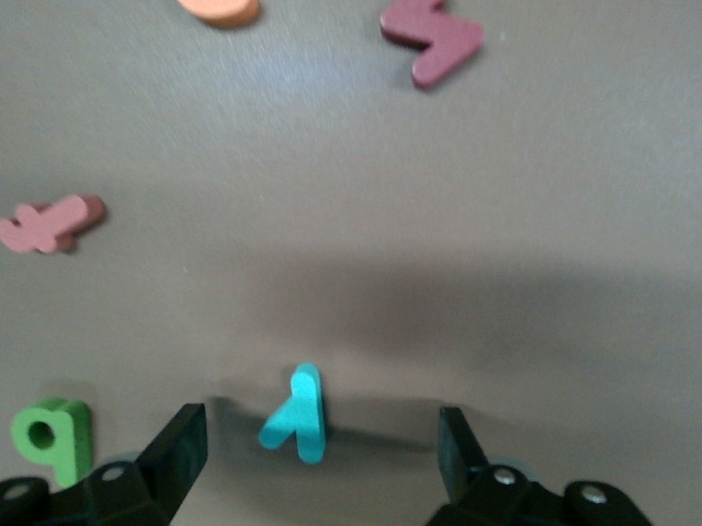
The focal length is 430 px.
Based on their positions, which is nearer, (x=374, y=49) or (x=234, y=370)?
(x=374, y=49)

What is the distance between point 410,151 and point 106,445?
15.9cm

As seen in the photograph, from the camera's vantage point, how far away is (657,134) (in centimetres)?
12.9

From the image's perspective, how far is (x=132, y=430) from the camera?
162 mm

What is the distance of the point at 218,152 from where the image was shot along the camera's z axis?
0.14m

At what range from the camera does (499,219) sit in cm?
13.7

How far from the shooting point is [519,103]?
5.14 inches

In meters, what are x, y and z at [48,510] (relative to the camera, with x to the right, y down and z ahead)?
(-0.073, 0.059, 0.101)

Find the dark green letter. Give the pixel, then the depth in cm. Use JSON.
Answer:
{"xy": [49, 436], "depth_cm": 16.3}

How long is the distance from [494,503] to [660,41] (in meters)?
0.14

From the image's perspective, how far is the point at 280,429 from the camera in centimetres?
14.9

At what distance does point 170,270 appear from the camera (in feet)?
0.49

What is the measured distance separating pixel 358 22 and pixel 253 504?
177 millimetres

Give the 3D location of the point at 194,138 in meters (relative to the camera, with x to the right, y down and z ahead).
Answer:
(-0.052, -0.042, 0.139)

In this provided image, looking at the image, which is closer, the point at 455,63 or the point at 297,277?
the point at 455,63

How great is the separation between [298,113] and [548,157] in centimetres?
8.0

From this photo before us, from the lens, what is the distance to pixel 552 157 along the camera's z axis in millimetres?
133
